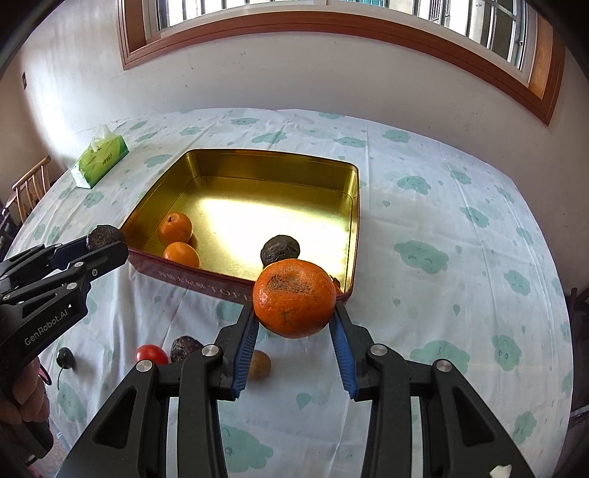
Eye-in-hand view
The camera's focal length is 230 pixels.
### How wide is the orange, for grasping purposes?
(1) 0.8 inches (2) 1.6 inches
2

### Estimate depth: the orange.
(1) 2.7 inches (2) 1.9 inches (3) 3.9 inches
3

